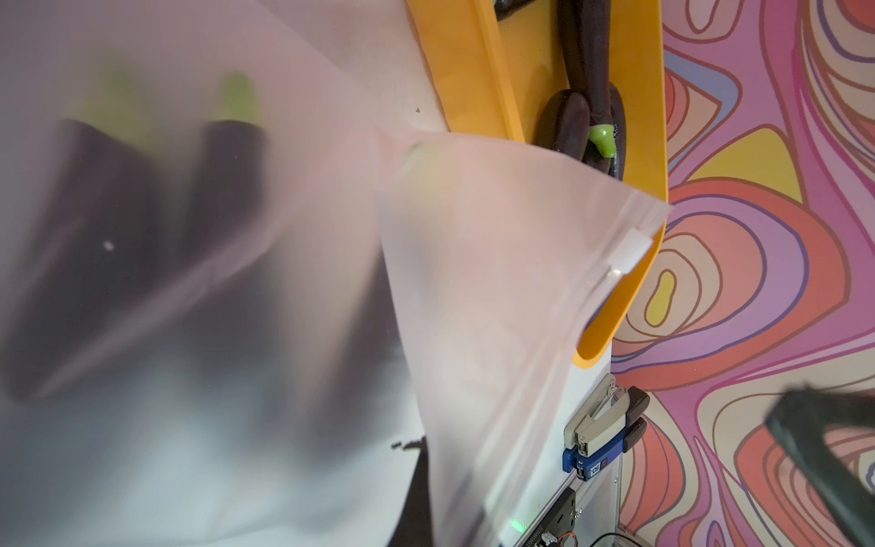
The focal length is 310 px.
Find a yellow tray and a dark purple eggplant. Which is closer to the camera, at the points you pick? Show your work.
Yellow tray: at (496, 67), depth ~ 16.4 cm
Dark purple eggplant: at (563, 124), depth ~ 27.9 cm
Depths: 16.4 < 27.9
Answer: yellow tray
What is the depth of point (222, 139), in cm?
13.9
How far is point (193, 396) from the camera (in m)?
0.143
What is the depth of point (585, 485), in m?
0.484
